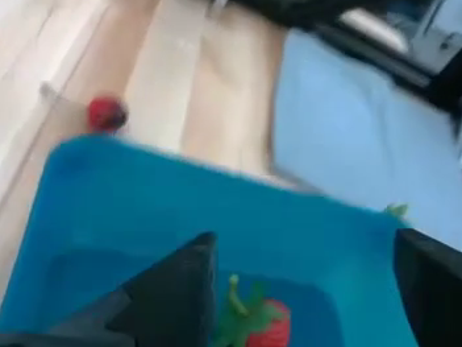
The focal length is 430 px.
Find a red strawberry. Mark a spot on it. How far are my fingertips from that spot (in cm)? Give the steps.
Where the fingertips would meet: at (304, 249), depth ≈ 11.0 cm
Red strawberry: at (107, 110), depth ≈ 25.3 cm
Ahead = object depth − fingertip depth = 25.3 − 11.0 = 14.3 cm
Right of the fingertips ≈ -10.4 cm
Down from the fingertips ≈ -5.7 cm
Distance = √(ahead² + right² + down²) = √(14.3² + (-10.4)² + (-5.7)²) = 18.6 cm
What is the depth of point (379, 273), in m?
0.243
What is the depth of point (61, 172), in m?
0.161
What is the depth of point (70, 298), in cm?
19.0
